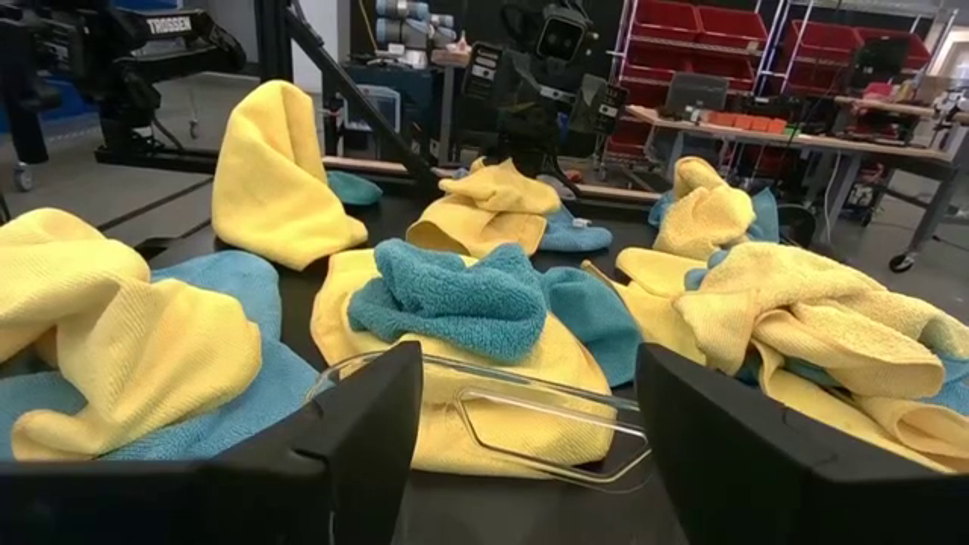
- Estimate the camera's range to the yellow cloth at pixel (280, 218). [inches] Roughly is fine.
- 19 in
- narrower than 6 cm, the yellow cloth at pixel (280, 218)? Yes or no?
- no
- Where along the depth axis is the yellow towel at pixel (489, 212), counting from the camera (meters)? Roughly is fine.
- 0.58 m
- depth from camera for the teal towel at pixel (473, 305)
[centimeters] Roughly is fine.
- 29 cm
